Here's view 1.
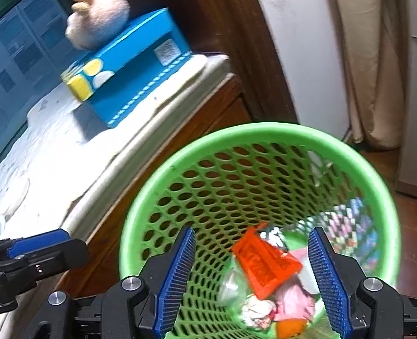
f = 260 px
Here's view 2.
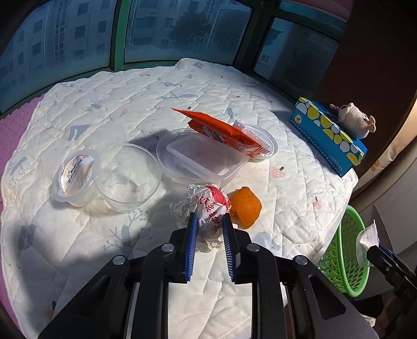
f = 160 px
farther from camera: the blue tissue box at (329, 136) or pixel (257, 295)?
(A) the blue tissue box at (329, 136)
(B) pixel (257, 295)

(A)

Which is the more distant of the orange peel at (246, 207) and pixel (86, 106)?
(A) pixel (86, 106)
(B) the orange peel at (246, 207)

(A)

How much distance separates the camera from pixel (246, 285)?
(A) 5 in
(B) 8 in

(A)

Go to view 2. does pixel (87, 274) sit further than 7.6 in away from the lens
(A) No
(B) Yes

(A)

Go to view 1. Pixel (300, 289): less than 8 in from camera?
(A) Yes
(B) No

(B)

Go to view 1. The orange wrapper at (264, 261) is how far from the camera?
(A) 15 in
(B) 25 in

(A)

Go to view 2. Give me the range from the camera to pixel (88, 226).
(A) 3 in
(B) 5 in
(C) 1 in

(B)

